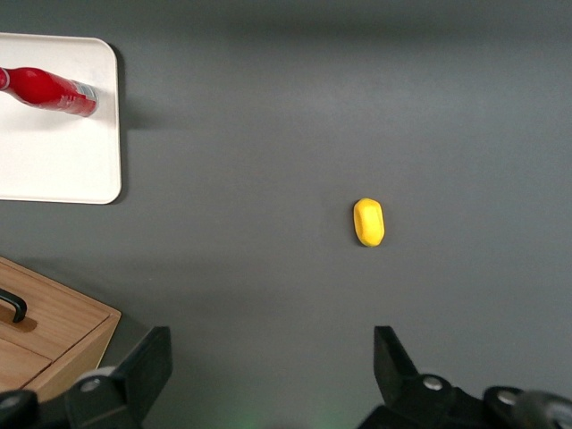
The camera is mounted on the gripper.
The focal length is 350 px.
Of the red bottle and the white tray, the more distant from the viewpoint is the white tray.
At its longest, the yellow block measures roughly 80 mm.
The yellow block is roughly 44 mm across.
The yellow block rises 47 mm from the table.
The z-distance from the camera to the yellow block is 555 mm.
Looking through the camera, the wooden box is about 513 mm away.
